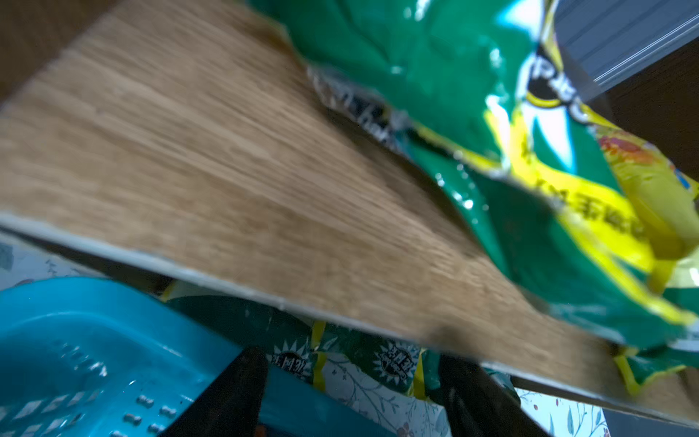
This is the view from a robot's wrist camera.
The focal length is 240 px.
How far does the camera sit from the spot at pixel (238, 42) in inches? 2.6
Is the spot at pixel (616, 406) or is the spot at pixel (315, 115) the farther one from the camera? spot at pixel (616, 406)
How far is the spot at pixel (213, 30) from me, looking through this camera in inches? 2.5
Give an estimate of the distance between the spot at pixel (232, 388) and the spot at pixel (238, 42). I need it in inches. 3.6
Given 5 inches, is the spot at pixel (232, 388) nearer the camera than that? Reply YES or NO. YES.
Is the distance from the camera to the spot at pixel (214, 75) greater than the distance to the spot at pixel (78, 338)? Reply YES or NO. NO.
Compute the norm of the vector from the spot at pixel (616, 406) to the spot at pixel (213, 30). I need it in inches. 7.3
